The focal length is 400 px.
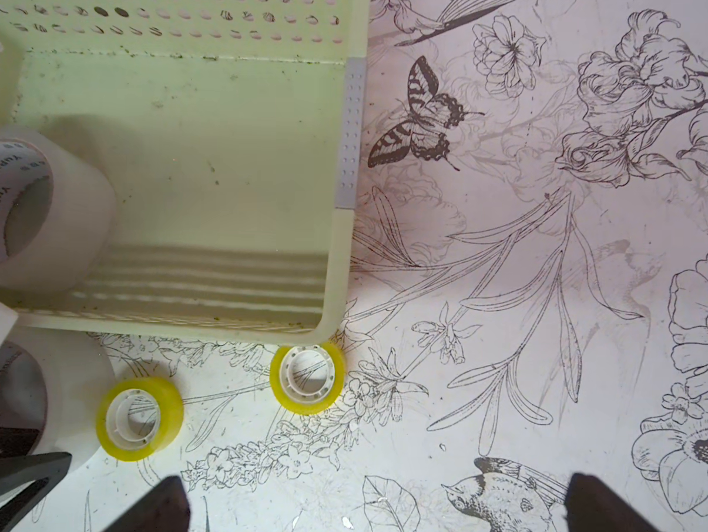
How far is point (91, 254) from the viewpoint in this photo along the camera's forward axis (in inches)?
11.17

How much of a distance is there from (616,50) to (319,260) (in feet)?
0.876

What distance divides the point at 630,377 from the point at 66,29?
1.517ft

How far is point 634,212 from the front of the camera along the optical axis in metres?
0.268

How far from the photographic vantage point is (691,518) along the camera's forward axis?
0.233m

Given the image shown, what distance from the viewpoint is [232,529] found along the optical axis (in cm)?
26.0

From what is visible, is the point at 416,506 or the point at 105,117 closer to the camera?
the point at 416,506

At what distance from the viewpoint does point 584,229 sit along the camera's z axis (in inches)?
10.63

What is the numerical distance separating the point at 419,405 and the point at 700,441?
0.182 meters

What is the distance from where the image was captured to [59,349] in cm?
25.4

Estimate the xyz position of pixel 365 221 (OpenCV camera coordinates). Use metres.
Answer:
(0.009, -0.029, 0.286)

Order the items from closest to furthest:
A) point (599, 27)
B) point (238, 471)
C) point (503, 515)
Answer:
point (503, 515) < point (238, 471) < point (599, 27)

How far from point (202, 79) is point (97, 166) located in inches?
3.90

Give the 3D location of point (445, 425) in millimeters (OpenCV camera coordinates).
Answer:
(61, 99, 257)

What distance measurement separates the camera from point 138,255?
295 mm

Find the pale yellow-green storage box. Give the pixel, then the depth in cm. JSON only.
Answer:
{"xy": [204, 160], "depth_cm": 30.3}

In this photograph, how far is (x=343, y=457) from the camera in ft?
0.854

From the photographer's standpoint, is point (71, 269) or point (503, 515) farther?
point (71, 269)
